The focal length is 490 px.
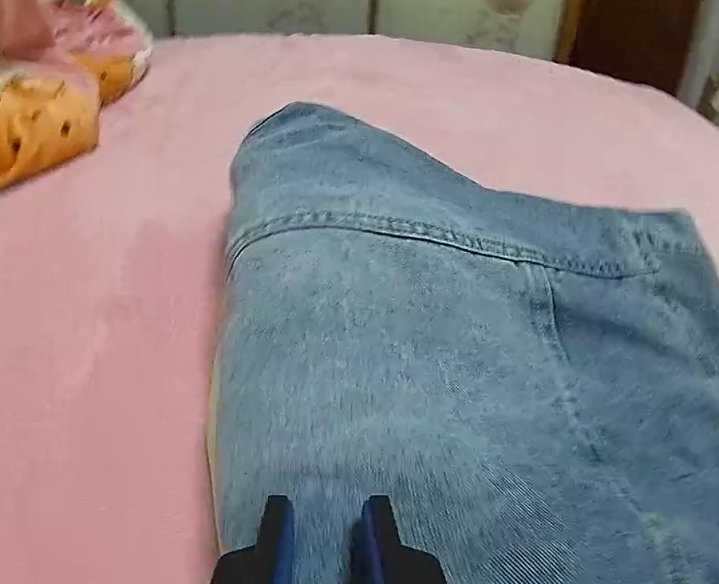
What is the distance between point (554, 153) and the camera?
54.9 cm

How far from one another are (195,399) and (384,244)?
0.129 metres

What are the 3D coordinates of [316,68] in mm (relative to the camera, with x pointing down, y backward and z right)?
(-371, -751, -61)

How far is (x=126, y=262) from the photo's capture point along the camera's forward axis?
1.090 ft

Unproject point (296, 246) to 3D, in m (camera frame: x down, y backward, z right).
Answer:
(-0.018, -0.194, -0.024)

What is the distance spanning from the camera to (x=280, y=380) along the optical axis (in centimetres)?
14.7

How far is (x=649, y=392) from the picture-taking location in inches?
7.58

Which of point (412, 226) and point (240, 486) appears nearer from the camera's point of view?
point (240, 486)

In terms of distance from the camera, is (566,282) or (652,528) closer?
(652,528)

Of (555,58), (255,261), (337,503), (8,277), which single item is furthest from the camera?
(555,58)

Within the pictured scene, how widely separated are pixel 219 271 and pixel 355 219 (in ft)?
0.506

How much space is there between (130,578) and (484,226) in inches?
9.06

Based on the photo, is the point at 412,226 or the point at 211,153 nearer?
the point at 412,226

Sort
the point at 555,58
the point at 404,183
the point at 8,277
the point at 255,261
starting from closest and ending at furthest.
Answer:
the point at 255,261, the point at 404,183, the point at 8,277, the point at 555,58

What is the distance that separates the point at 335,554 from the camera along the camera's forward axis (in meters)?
0.107

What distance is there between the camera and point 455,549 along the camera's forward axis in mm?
112

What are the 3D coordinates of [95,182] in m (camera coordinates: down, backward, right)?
(-0.120, -0.433, -0.255)

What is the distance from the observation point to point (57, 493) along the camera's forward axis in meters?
0.189

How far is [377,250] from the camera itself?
0.652ft

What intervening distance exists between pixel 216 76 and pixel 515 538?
763 mm

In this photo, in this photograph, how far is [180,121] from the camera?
55.8 cm

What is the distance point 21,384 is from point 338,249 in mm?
204
